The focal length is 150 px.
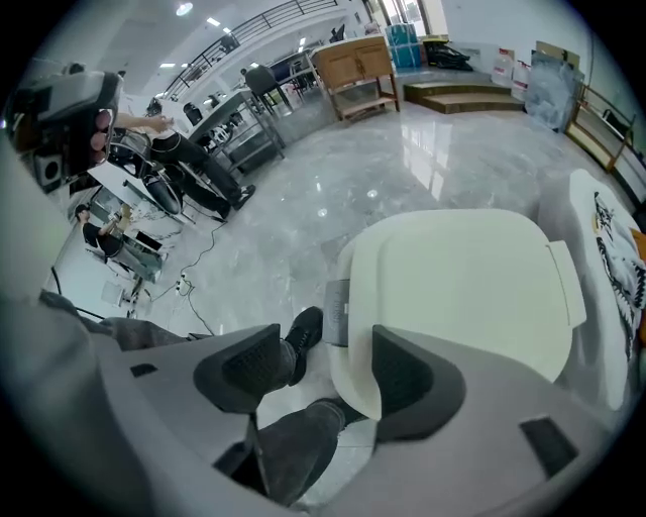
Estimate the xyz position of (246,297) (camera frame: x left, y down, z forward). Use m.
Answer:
(0.418, 0.210, 0.753)

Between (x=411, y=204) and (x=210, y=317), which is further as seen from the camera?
(x=210, y=317)

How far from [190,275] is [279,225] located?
107.8 centimetres

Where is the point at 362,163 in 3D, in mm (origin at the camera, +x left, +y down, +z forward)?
(-234, -596, 867)

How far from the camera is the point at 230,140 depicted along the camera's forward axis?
47.95 inches

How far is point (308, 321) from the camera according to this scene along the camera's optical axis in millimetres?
510

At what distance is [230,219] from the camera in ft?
4.059

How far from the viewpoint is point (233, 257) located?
95.4 cm

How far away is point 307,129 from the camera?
1.444 m

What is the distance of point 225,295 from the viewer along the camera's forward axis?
83.1 centimetres

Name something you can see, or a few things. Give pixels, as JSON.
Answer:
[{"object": "grey pedal", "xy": [338, 314]}]

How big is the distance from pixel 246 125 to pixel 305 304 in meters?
1.729

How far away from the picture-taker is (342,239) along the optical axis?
2.211 feet

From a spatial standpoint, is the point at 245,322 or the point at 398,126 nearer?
the point at 245,322

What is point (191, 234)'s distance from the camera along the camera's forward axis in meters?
1.627

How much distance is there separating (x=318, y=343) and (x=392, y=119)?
1.721 metres

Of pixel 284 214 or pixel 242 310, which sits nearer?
pixel 242 310

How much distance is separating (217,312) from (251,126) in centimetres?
159.8
